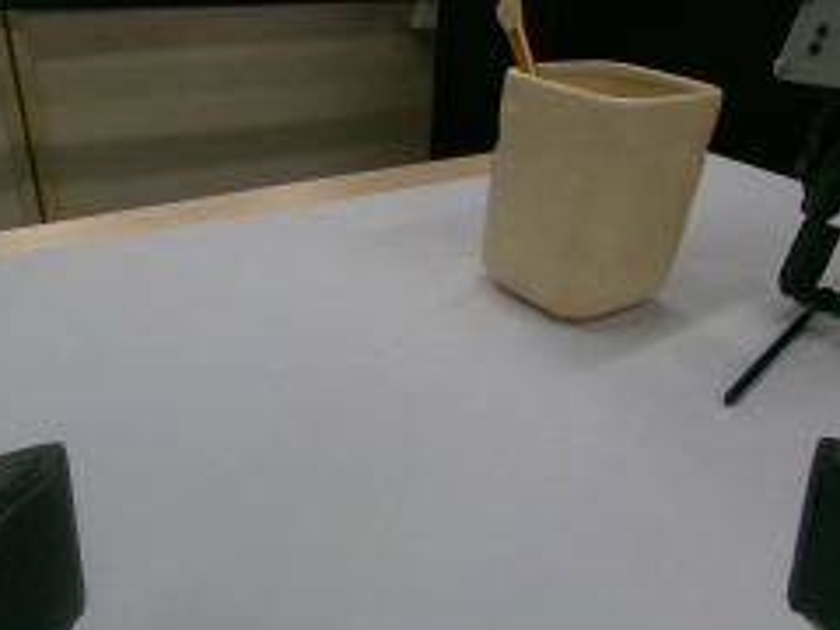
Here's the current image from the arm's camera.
Input: How wide do my fingers need to spread to hold the cup near <603, 124>? Round it.
Output: Around 10 centimeters
Input: Where along the depth axis is the cup near <603, 124>, counting from the camera? Round it.
Output: Around 33 centimeters
